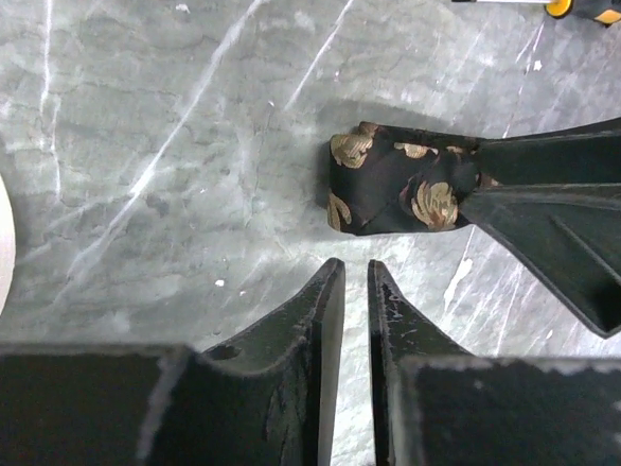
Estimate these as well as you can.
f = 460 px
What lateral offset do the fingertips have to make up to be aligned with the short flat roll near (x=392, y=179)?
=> 1.3 centimeters to the right.
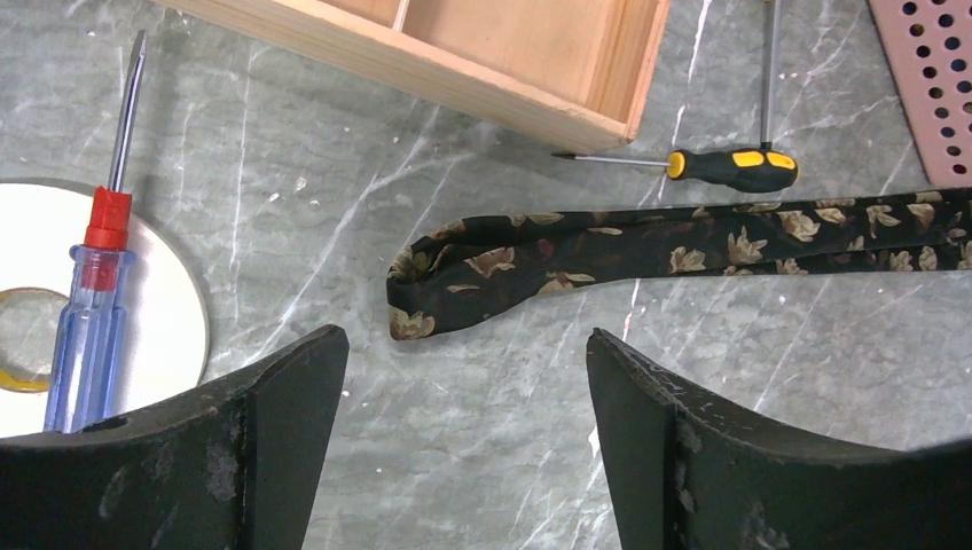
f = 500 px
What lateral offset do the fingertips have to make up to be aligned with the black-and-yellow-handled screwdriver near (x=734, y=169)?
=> 14.8 centimeters to the right.
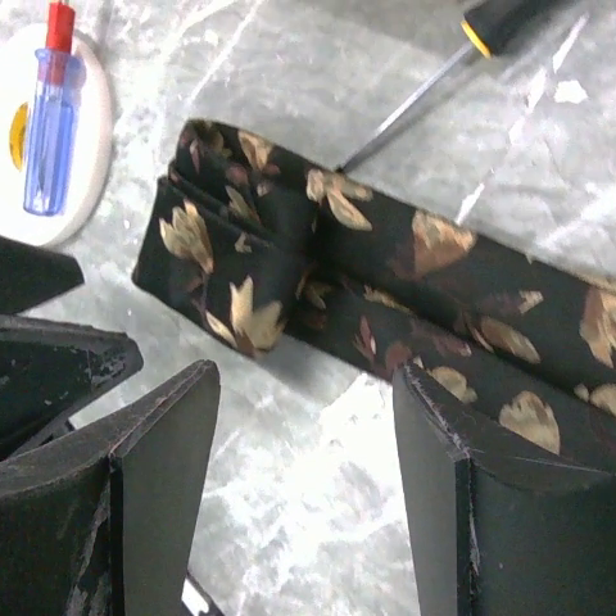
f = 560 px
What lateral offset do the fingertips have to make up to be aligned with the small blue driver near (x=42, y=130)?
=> 13.6 centimeters to the left.
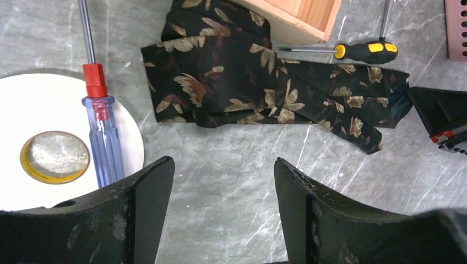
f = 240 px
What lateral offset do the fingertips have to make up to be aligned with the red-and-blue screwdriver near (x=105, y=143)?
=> 8.4 centimeters to the left.
